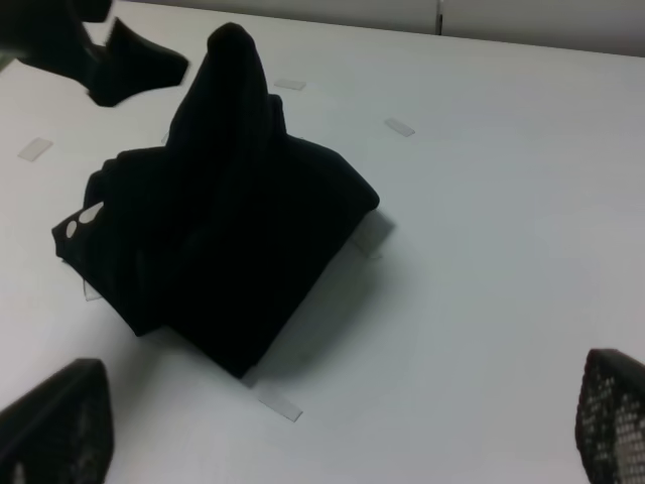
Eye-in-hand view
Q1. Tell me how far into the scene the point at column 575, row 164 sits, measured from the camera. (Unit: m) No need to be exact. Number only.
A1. 0.53

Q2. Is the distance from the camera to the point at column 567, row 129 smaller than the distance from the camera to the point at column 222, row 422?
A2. No

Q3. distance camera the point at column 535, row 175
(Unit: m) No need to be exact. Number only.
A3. 0.53

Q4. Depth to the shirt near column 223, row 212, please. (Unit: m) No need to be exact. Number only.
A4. 0.46

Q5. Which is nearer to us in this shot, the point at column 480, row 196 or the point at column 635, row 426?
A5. point at column 635, row 426

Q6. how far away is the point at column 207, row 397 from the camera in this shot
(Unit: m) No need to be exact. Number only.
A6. 0.41

